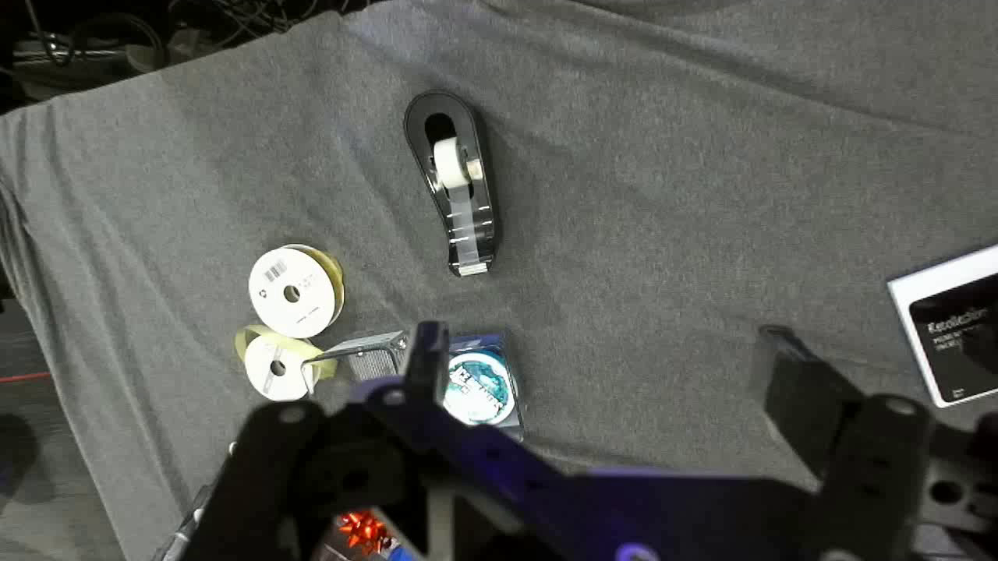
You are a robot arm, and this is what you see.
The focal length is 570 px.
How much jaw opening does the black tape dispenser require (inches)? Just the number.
2.2
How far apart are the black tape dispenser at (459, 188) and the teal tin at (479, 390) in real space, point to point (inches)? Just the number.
7.7
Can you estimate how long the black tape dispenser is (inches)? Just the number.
6.7
